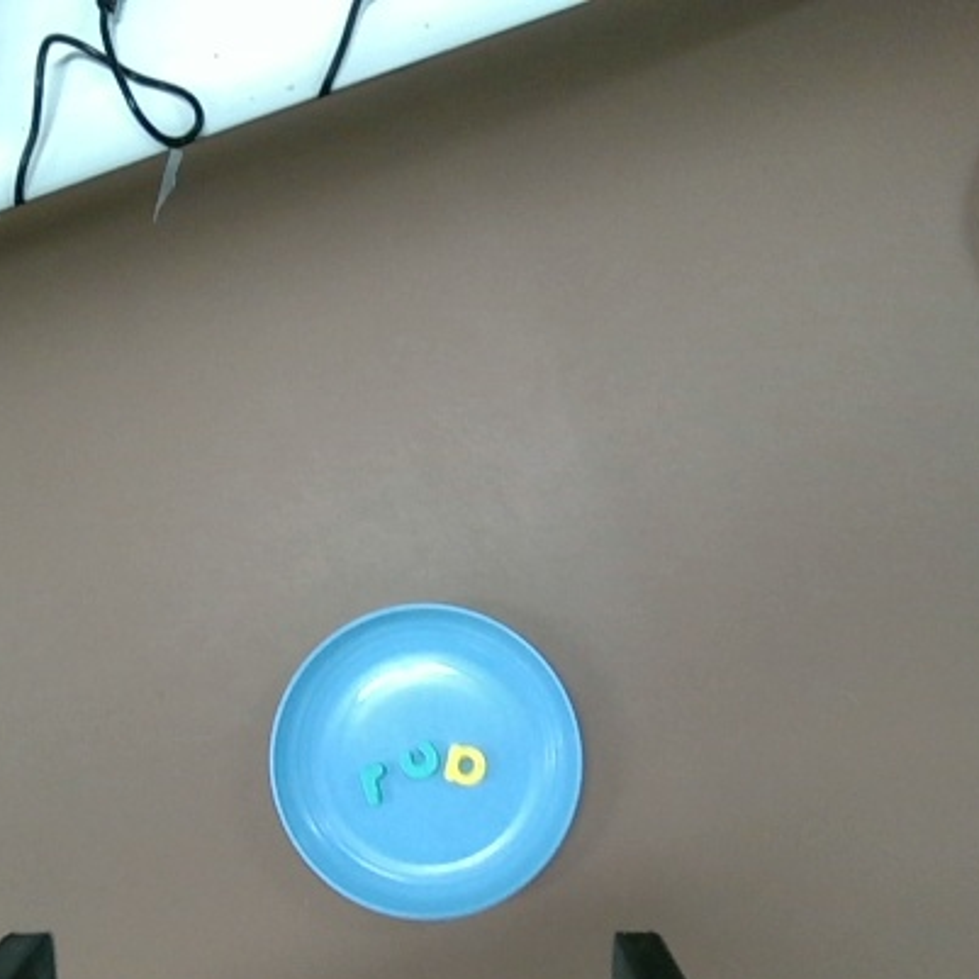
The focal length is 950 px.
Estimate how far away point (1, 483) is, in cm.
65.8
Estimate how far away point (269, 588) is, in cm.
63.7
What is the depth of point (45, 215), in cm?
66.9
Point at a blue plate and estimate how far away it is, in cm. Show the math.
Pixel: (424, 736)
Endpoints: (315, 651), (537, 873)
Size in pixels = sqrt((537 - 315)^2 + (873 - 651)^2) = 314 px
True size: about 19.8 cm
Depth = focal length * true size / size in pixels = 950 * 19.8 / 314 = 59.9 cm
